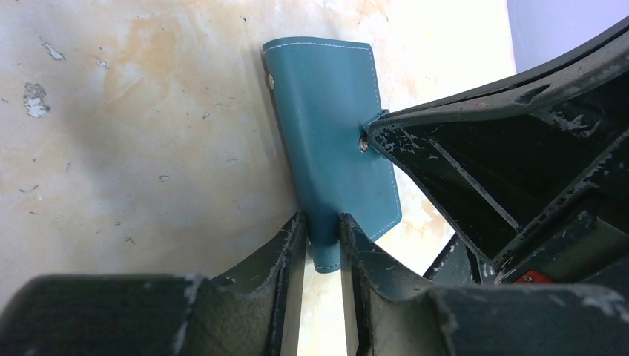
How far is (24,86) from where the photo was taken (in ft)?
0.277

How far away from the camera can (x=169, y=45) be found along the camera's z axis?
0.369ft

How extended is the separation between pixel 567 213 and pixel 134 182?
131mm

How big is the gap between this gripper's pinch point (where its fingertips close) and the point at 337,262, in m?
0.025

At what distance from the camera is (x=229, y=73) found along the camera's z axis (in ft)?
0.426

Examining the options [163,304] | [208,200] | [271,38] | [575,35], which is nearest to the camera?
[163,304]

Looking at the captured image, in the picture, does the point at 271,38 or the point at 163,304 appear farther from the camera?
the point at 271,38

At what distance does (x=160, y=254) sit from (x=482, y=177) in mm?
117

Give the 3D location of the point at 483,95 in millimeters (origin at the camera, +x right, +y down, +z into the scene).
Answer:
(58, -29, 113)

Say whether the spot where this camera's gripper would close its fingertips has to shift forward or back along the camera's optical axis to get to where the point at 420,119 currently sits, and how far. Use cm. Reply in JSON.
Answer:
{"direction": "back", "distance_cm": 2.1}

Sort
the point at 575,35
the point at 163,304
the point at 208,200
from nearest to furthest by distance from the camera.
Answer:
1. the point at 163,304
2. the point at 208,200
3. the point at 575,35

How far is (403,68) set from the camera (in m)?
0.237

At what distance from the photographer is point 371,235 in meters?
0.176

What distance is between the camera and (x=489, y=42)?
1.325 ft

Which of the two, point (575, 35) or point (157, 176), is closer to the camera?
point (157, 176)

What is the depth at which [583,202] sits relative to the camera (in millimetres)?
85

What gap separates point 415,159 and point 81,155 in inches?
4.83

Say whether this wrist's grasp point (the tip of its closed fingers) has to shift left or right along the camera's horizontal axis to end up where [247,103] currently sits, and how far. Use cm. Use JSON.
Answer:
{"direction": "left", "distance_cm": 3.1}

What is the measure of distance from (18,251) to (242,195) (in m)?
0.069

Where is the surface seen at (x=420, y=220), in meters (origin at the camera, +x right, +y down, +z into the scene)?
(0.077, 0.032, 0.244)

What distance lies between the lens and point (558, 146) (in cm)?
9.6

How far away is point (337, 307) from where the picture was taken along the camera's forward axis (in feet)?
0.561

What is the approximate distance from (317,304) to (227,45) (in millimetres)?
127

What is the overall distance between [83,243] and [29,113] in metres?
0.038

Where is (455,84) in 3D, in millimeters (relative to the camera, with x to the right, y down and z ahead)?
(133, -92, 312)

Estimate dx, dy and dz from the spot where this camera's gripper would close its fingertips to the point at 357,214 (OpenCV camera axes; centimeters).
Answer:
(1.9, -0.1, 1.6)

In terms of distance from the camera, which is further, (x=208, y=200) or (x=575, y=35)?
(x=575, y=35)
